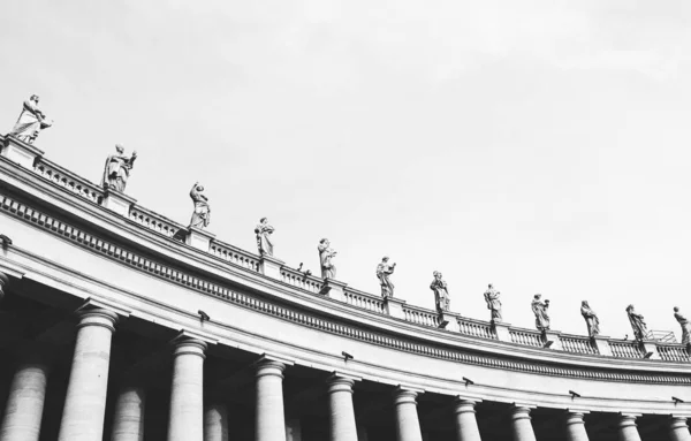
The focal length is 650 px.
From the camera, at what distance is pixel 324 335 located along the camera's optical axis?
115ft

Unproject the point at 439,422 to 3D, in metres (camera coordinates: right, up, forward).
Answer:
(6.27, -13.46, 43.72)

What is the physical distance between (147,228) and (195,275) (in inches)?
135

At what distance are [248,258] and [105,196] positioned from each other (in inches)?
330

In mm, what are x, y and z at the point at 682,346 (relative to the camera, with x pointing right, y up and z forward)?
(27046, -10079, 52562)

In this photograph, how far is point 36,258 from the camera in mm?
24516

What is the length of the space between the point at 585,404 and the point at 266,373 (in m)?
24.6

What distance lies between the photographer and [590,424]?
1864 inches

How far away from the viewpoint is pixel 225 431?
111 ft

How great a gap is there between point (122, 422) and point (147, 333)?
4.43m

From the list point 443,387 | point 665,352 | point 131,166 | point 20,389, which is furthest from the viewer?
point 665,352

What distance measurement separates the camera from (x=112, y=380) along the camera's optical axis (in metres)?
31.7

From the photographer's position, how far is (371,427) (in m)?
43.4

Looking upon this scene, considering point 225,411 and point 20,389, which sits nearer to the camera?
point 20,389

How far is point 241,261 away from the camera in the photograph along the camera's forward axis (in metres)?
34.1

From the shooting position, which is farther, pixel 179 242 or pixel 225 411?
pixel 225 411

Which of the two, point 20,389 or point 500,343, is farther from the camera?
point 500,343

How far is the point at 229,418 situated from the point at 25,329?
12905 millimetres

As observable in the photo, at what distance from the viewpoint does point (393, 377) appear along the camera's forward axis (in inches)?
1454

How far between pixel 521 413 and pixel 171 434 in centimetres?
2387

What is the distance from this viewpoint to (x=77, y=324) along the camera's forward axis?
84.6 feet

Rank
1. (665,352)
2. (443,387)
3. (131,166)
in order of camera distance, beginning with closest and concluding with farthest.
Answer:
1. (131,166)
2. (443,387)
3. (665,352)

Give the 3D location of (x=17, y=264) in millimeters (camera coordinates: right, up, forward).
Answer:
(-11949, -1596, 23875)
